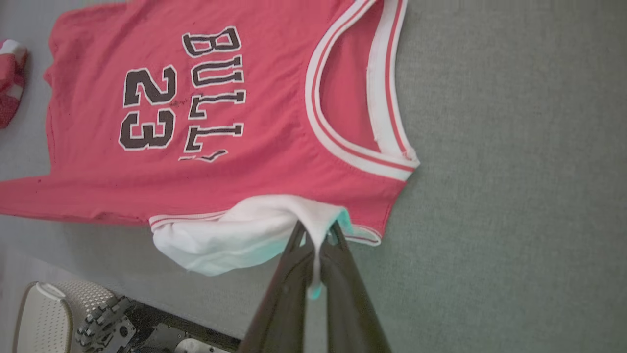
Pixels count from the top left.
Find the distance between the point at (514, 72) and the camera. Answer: Estimated at 17 centimeters.
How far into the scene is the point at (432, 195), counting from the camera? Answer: Around 18 centimeters.
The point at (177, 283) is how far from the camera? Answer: It's about 25 centimeters away.
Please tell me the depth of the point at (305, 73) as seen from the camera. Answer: 21 centimeters.
